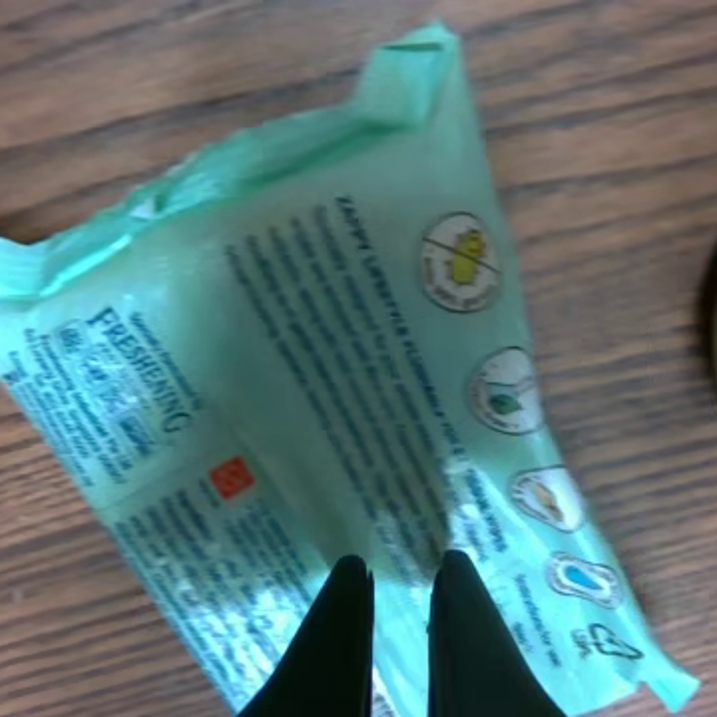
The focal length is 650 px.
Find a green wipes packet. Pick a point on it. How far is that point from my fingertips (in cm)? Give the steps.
Where the fingertips would meet: at (386, 589), depth ≈ 9.5 cm
Green wipes packet: at (331, 379), depth ≈ 8.8 cm
Ahead = object depth - fingertip depth = 8.8 - 9.5 = -0.7 cm
Right of the fingertips ≈ -0.7 cm
Down from the fingertips ≈ -3.1 cm
Distance = √(ahead² + right² + down²) = √((-0.7)² + (-0.7)² + (-3.1)²) = 3.3 cm
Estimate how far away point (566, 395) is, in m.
0.117
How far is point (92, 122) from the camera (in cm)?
9.9
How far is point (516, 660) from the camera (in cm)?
6.4
